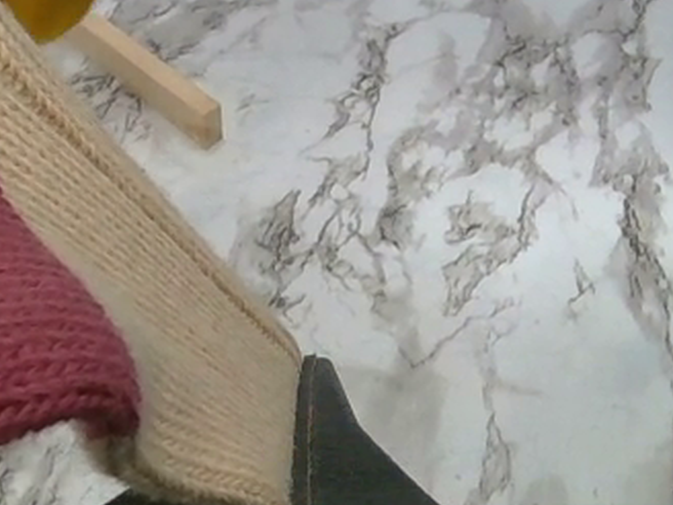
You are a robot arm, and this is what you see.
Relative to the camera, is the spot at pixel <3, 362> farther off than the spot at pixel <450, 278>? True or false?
false
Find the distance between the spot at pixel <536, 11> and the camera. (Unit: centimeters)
50.5 centimeters
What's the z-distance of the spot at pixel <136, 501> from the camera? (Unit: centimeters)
8.3 centimeters
